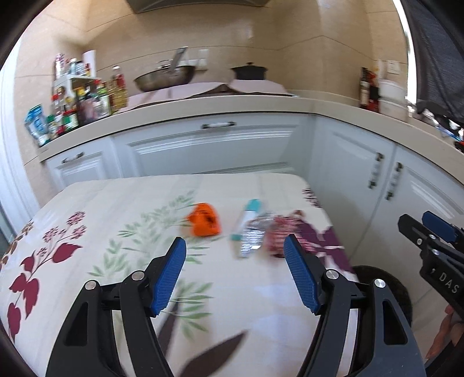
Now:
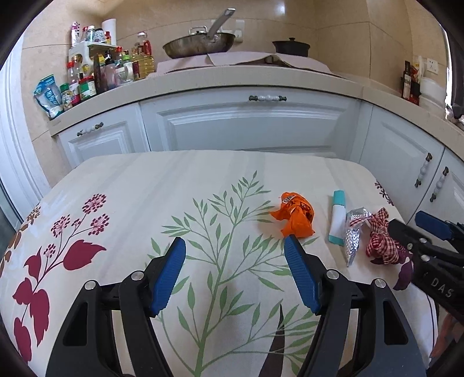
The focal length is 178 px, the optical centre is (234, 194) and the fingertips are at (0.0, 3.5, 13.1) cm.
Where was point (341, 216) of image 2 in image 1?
[248, 219]
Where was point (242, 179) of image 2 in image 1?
[178, 197]
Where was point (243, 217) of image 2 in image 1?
[172, 223]
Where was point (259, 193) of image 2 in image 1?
[188, 206]
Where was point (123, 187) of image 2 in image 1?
[96, 206]
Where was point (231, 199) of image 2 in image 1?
[168, 211]
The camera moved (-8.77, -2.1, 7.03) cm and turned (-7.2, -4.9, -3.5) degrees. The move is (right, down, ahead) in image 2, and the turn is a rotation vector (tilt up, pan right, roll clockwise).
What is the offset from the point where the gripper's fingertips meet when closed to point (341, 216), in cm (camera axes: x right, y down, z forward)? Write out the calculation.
Same point in image 1: (248, 219)
Lens distortion: too large to triangulate
Depth by eye: about 18.9 cm
Right of the camera: about 13.1 cm
Down from the camera: about 2.7 cm
From the fingertips = (right, down, depth) - fingertips = (13.1, 2.7, 18.9) - (0.0, 3.5, 13.1) = (13.1, -0.8, 5.8) cm
If I closed now, would that point be between the fingertips? no
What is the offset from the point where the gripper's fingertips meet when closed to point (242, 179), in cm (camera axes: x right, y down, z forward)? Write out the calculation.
Same point in image 1: (178, 197)
Lens distortion: small
Corrected for the turn = (178, 197) rotated by (7.2, 4.9, 3.5) degrees = (195, 172)
Disparity in x = 195 - 242 = -47 px
Pixels from centre = 195 - 234 = -39 px
Depth = (focal length * move right - pixels from centre * move ahead) / disparity = (178 * (-8.77) - (-39) * 7.03) / (-47) = (-1561.06 - (-274.17)) / (-47) = -1286.89 / (-47) = 27.4 cm
Right of the camera = (x - centre x) * depth / focal length = (242 - 234) * 27.4 / 178 = 1.2 cm
Down from the camera = (y - centre y) * depth / focal length = (179 - 194) * 27.4 / 178 = -2.3 cm
From the fingertips = (right, down, depth) - fingertips = (1.2, -2.3, 27.4) - (0.0, 3.5, 13.1) = (1.2, -5.8, 14.3) cm
If I closed now, would that point be between the fingertips? no
